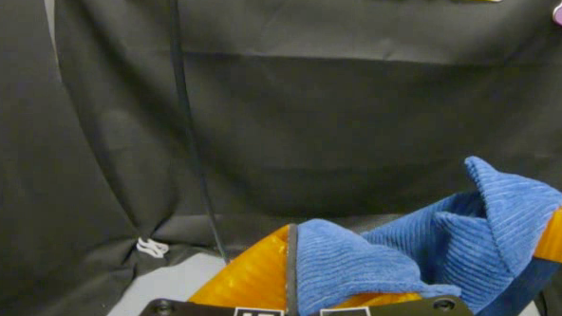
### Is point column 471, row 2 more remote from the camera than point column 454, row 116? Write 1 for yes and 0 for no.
0

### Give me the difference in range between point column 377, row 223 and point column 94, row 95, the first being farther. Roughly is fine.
23 centimeters

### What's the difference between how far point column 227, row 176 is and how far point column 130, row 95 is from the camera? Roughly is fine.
12 centimeters

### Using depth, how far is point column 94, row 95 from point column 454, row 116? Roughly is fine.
95 centimeters

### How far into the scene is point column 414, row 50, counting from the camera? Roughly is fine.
54 centimeters

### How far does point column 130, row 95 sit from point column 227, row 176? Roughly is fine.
36 centimeters

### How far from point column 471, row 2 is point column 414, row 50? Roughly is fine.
18 centimeters

